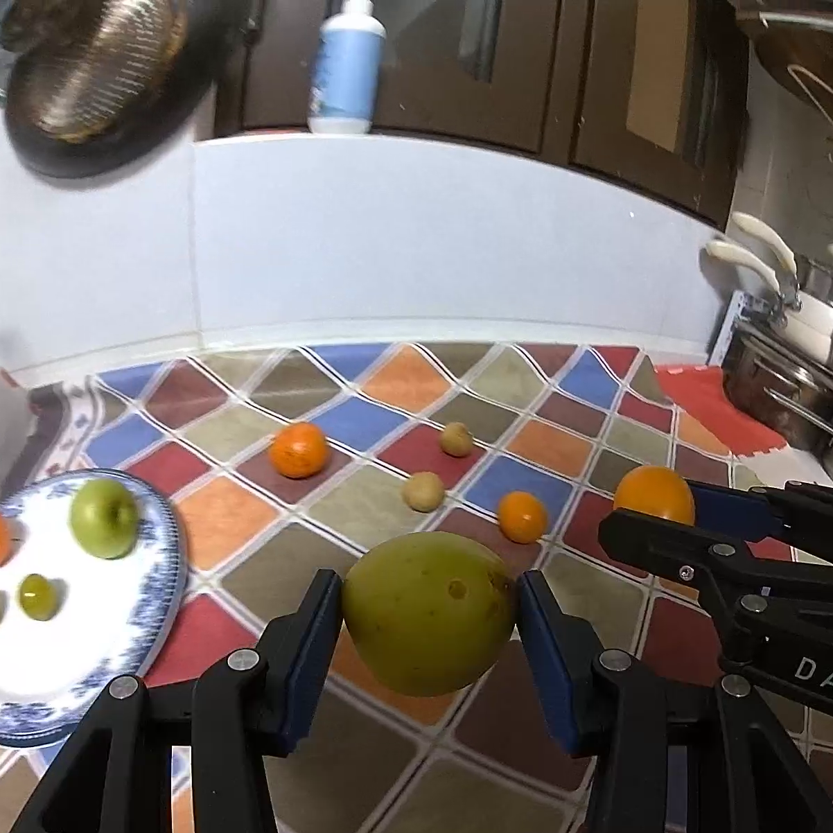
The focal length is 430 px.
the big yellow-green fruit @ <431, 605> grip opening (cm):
4.7
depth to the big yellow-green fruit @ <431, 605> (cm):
10.0
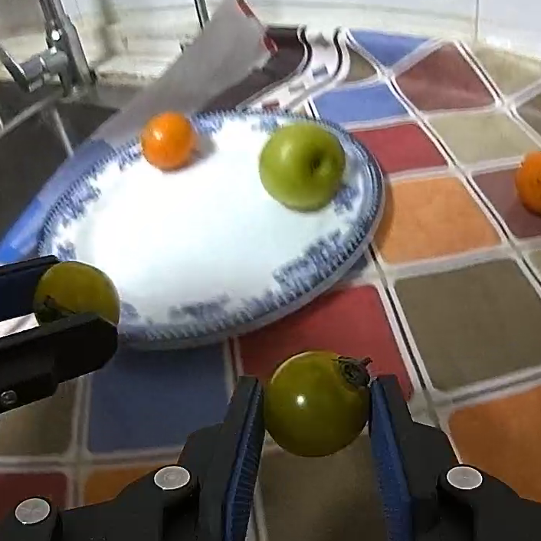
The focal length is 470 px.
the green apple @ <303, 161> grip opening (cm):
4.8
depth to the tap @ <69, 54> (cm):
51.4
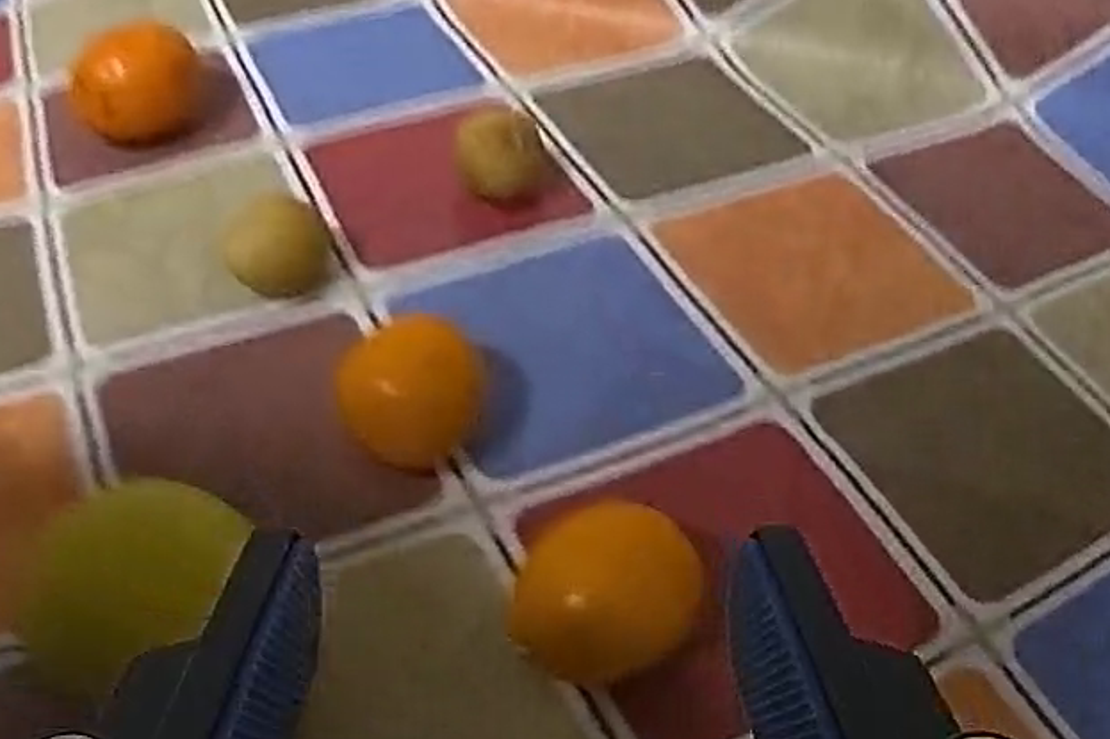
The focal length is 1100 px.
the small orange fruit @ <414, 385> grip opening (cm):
3.2
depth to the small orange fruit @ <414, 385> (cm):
22.7
